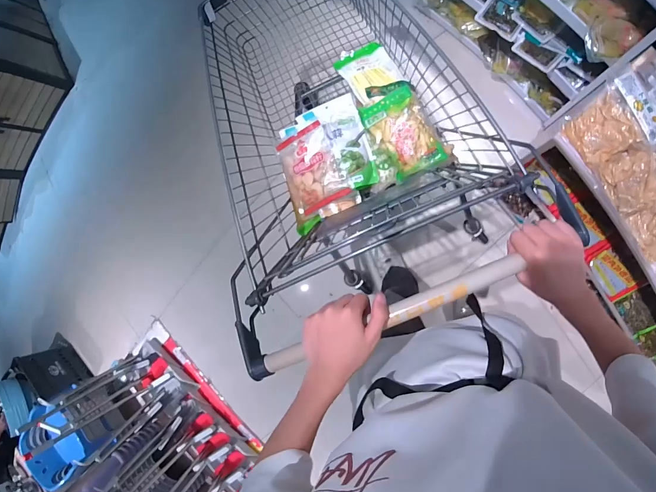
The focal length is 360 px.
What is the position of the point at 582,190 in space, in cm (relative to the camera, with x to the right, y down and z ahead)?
(62.4, -16.0, 73.7)

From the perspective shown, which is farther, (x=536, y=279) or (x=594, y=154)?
(x=594, y=154)

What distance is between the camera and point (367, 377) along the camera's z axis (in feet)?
1.75

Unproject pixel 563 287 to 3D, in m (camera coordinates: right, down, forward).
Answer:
(0.277, 0.043, 0.362)

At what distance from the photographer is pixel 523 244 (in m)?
0.40

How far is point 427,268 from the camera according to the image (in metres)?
1.42

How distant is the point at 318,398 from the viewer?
41.6 cm

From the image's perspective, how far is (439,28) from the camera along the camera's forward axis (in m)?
1.29

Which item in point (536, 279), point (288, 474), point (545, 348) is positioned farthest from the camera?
point (545, 348)

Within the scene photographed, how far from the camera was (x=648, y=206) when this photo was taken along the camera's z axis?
1.447 feet

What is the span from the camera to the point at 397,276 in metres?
1.22

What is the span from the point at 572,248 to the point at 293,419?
40.8cm

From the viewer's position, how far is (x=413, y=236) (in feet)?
4.38

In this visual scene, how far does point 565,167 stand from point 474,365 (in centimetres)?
62.1

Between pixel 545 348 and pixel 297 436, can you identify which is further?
pixel 545 348

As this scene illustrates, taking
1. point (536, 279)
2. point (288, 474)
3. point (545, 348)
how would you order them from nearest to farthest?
point (288, 474)
point (536, 279)
point (545, 348)

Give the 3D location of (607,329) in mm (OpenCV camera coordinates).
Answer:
(339, 92, 335)

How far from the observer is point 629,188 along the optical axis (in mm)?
450

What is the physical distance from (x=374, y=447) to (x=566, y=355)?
3.961 feet

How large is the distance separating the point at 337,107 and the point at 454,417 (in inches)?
30.81

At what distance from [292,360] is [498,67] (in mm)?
1313

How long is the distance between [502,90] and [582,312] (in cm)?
121.9

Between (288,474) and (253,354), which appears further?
(253,354)
